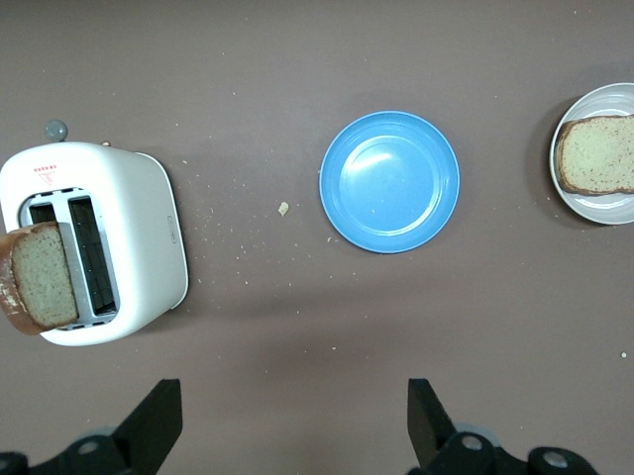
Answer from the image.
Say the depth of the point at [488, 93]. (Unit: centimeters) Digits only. 55.4
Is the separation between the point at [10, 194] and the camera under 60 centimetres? yes
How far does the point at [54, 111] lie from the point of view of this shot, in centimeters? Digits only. 54.7
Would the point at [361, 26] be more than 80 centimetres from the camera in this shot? no
